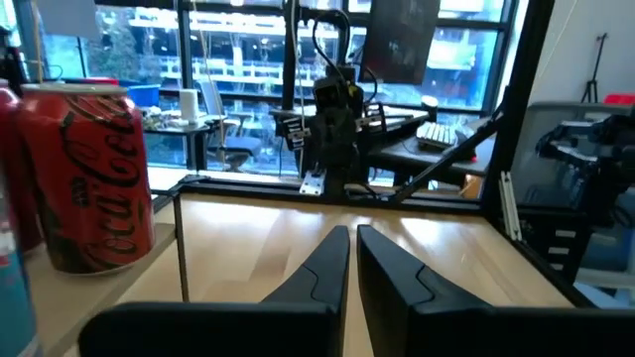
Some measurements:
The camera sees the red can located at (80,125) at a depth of 7.1 in.
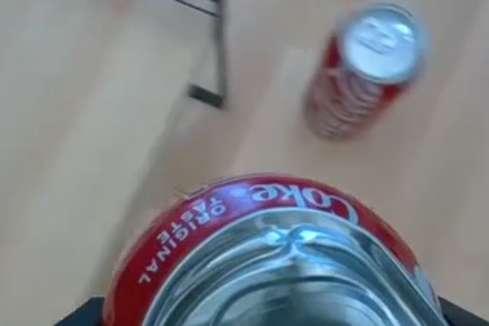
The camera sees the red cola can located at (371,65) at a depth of 12.5 in.
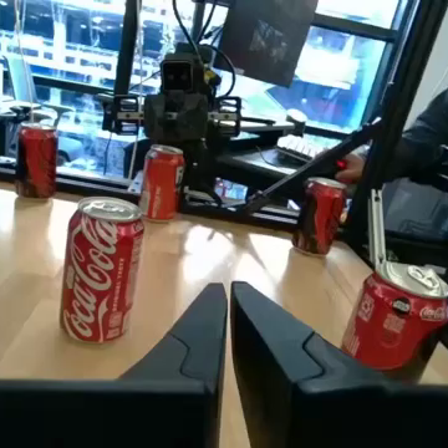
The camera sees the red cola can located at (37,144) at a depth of 25.4 in.
